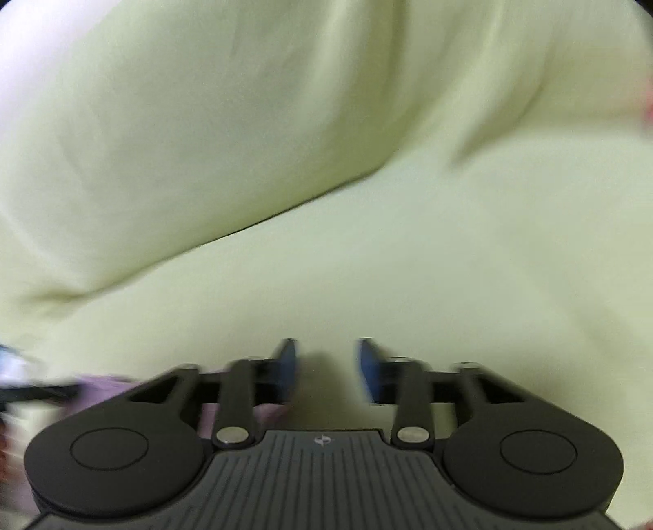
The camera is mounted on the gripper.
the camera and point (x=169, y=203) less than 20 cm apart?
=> no
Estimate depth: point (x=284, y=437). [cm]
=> 5.8 cm or so.
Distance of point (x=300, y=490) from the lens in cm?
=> The camera is 4.4 cm from point (x=300, y=490).
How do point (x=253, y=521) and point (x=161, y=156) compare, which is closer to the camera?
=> The nearer one is point (x=253, y=521).
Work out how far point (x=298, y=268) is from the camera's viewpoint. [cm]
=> Roughly 25.3 cm from the viewpoint.
